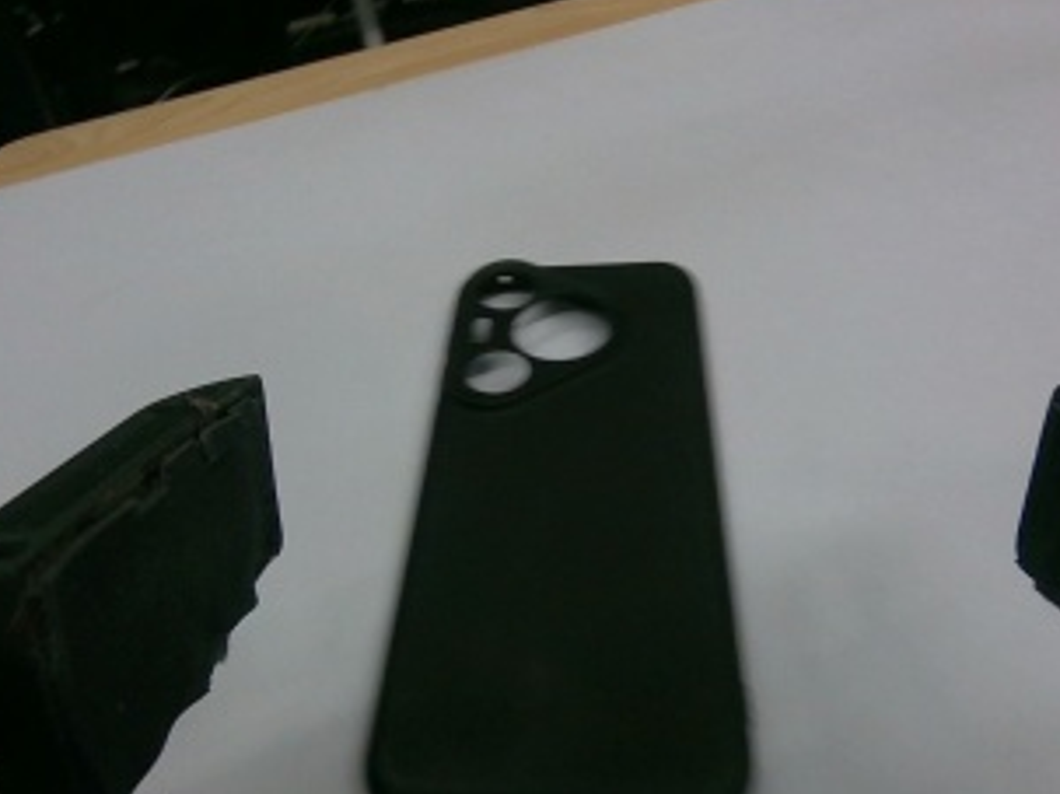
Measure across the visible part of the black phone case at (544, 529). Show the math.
Real size ≈ 7.4 cm
Edges: (414, 529), (722, 529)
Apparent size = 722 - 414 = 308 px
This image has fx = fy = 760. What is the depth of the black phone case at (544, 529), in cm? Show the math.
Distance = focal length · real size / apparent size = 760 · 7.4 / 308 = 18.3 cm
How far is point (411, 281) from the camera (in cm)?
26.7
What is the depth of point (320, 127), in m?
0.349
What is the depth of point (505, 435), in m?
0.204
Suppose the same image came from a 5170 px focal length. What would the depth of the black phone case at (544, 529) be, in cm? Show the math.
Distance = focal length · real size / apparent size = 5170 · 7.4 / 308 = 124.2 cm
